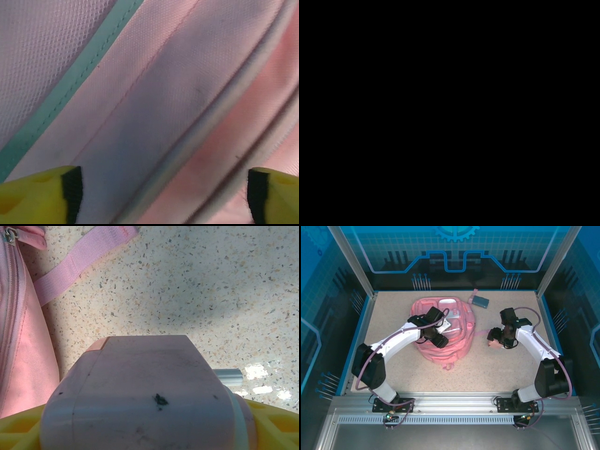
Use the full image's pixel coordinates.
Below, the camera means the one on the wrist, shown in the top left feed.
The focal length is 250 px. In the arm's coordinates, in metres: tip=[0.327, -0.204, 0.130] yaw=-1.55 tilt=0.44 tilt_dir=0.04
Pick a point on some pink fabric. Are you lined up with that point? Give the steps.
Pink fabric: pixel (166, 61)
Where the gripper would land: (163, 174)
Offset right in the picture ≈ 0.001 m
Offset up in the picture ≈ 0.044 m
Picture right, in the arm's axes = (cos(yaw), sin(yaw)) = (cos(-1.55), sin(-1.55)) = (0.021, -1.000)
Picture up, in the arm's axes = (-sin(yaw), cos(yaw)) = (1.000, 0.021)
Move = offset right × picture right + offset up × picture up = 0.001 × (0.021, -1.000) + 0.044 × (1.000, 0.021) = (0.044, 0.000) m
Goal = tip + move = (0.327, -0.204) + (0.044, 0.000) = (0.371, -0.204) m
Length of the move = √(0.044² + 0.000²) = 0.044 m
Lined up (within 0.02 m)? 0.044 ≥ 0.02, so no
